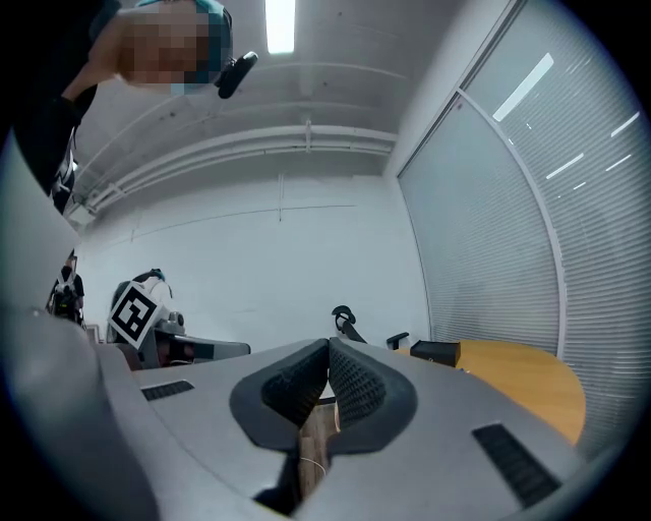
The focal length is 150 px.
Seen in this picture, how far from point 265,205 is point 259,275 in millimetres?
845

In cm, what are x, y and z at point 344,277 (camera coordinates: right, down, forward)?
(18.4, 17.2, 163.2)

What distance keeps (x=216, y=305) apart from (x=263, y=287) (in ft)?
1.999

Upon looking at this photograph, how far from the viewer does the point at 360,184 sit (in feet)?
6.264

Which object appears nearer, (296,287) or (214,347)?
(214,347)

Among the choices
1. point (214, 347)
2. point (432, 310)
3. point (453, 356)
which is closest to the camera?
point (214, 347)

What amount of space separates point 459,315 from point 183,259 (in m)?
2.961

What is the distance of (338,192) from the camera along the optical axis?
1847 millimetres

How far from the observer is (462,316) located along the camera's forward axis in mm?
962

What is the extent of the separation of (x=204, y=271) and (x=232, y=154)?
4.648ft

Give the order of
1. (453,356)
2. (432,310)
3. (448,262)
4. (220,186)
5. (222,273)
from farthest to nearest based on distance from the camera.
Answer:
(220,186)
(222,273)
(432,310)
(448,262)
(453,356)

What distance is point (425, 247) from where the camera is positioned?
4.541 feet

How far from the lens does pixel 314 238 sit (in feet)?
5.541

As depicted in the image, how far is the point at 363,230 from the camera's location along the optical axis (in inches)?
69.21

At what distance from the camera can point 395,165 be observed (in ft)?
5.407

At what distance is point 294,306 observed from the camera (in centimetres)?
152.9

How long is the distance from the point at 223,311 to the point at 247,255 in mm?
676

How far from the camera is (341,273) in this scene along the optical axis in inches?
64.44

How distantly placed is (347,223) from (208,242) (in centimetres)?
169.6

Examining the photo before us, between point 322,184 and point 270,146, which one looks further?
point 322,184

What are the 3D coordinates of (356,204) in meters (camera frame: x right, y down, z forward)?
(0.365, -0.712, 1.830)

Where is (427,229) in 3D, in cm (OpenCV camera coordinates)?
(97.8, -31.0, 132.7)

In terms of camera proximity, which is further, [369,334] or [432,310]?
[369,334]
